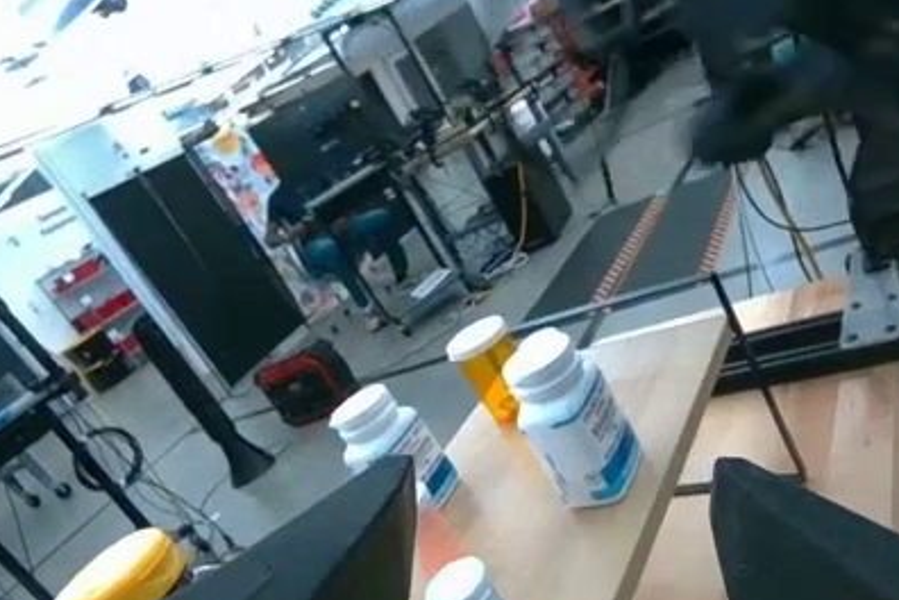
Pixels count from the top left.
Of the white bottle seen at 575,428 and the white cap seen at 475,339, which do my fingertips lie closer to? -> white bottle
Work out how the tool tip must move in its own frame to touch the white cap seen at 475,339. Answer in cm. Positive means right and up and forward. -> -2.8, -10.2, 37.5
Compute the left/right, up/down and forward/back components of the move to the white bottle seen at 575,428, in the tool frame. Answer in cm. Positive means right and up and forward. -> 2.6, -9.8, 22.9
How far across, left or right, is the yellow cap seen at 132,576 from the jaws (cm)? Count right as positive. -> -13.6
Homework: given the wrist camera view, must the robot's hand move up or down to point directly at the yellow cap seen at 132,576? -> down
